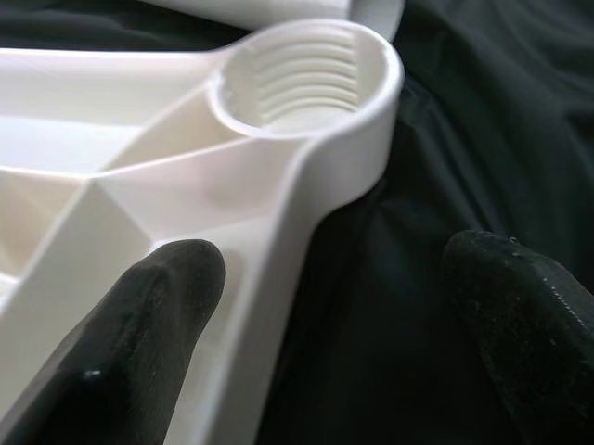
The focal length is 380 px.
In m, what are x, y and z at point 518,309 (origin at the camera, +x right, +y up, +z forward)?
(0.040, -0.016, 0.068)

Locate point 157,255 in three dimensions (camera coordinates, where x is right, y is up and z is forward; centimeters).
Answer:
(-3.1, -0.8, 8.1)

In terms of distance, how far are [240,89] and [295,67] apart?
0.066 feet

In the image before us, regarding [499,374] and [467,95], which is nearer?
[499,374]

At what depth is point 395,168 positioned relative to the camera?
0.408ft

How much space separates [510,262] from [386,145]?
5.4 cm

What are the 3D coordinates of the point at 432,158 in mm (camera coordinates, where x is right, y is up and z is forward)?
(42, 20, 120)

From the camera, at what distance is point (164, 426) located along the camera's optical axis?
2.65 inches

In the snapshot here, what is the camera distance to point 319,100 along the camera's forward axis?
0.133 m

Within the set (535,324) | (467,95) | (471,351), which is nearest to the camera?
(535,324)

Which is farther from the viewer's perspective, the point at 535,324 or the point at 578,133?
the point at 578,133

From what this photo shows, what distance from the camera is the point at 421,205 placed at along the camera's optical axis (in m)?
0.115

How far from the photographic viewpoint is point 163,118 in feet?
0.423

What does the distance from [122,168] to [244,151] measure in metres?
0.047

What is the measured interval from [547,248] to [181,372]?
0.097m

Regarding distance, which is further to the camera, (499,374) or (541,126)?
(541,126)

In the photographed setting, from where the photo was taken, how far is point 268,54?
12.4 centimetres

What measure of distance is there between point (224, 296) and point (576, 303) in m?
0.077

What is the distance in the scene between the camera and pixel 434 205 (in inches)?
4.45

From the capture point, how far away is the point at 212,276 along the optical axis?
91 mm

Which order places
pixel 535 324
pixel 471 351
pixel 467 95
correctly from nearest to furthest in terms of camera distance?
pixel 535 324 < pixel 471 351 < pixel 467 95

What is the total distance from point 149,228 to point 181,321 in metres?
0.057

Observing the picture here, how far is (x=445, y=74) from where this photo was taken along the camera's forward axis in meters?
0.137
